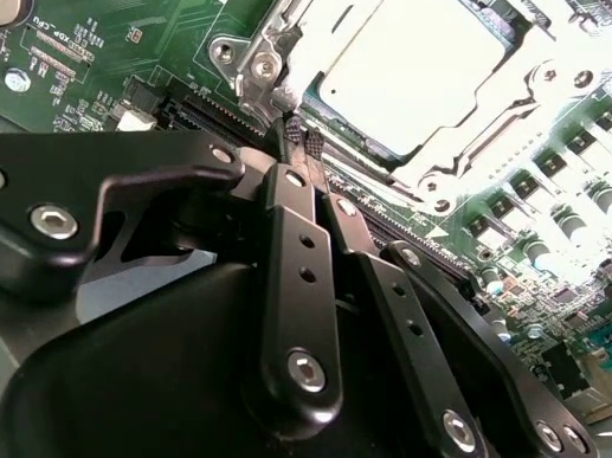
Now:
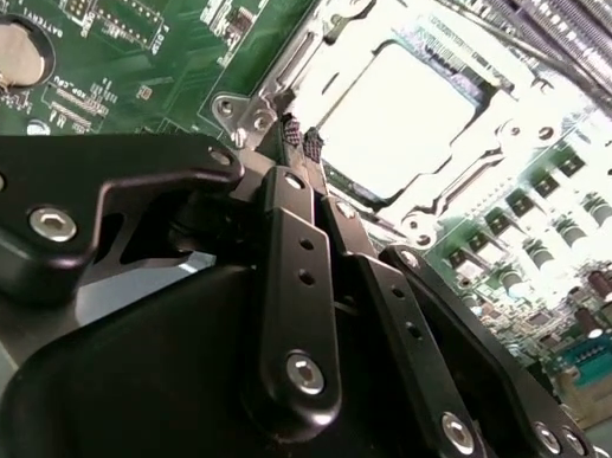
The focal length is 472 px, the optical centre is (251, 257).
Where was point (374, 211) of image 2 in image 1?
[388, 171]
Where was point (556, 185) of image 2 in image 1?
[593, 140]
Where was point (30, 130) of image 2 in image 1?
[8, 80]
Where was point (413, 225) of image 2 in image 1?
[431, 187]
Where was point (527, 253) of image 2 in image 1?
[555, 221]
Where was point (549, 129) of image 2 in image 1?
[588, 74]
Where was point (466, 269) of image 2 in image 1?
[489, 238]
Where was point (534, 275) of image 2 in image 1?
[562, 245]
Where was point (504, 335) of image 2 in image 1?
[527, 313]
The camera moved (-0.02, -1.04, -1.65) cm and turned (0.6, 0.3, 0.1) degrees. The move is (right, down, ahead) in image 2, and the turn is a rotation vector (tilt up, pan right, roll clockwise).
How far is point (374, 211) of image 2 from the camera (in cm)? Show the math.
Same point in image 1: (388, 171)
Lens distortion: small
Without the rotation = (388, 171) rotated by (-0.6, -0.3, -0.1) degrees = (385, 176)
Shift in y = 176 - 211 = -35 px
Pixels from centre = 176 - 257 = -81 px
Depth = (focal length * move down - pixels from centre * move ahead) / shift = (472 * (-1.04) - (-81) * (-1.65)) / (-35) = (-490.88 - 133.65) / (-35) = -624.53 / (-35) = 17.8 cm
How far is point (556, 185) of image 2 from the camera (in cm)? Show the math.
Same point in image 1: (593, 140)
Lens distortion: too large to triangulate
Estimated depth ≈ 16.5 cm
